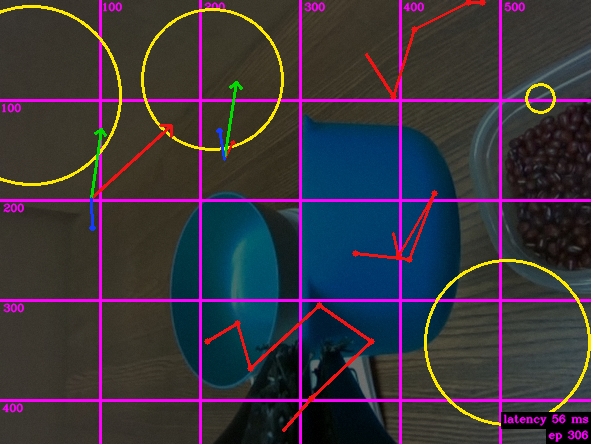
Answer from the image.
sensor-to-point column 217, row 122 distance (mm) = 575
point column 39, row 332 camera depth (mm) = 880
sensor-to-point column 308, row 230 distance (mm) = 96
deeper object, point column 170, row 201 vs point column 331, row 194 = point column 170, row 201
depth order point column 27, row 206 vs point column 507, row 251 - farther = point column 27, row 206
